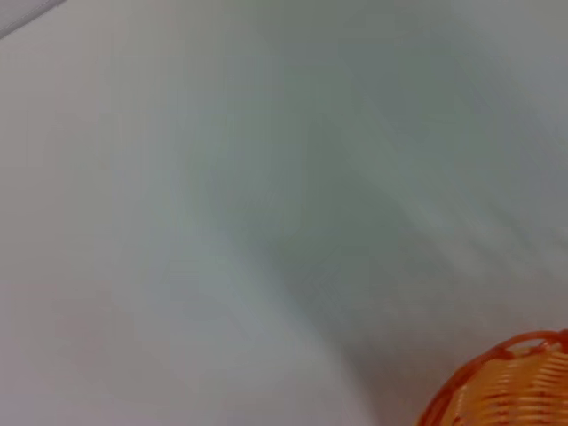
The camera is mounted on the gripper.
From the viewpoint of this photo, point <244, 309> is 25.7 centimeters away.
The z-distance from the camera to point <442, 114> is 29.4 centimeters.
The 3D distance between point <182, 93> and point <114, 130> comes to 4.0 centimeters.
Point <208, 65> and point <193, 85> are 1.4 centimeters apart.
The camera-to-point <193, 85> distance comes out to 28.7 centimeters.
